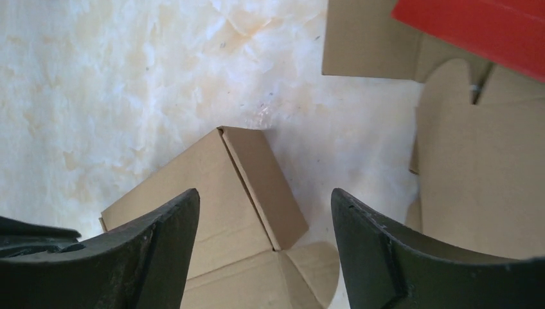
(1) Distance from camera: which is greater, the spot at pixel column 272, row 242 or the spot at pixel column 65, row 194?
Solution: spot at pixel column 65, row 194
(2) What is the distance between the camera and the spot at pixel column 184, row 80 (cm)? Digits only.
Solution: 27.1
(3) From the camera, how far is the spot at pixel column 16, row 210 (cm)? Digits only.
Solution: 48.4
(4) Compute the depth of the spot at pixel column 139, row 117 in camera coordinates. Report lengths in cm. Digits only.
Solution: 30.6
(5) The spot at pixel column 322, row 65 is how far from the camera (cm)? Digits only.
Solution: 19.0
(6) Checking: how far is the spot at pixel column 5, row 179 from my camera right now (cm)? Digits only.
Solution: 49.2
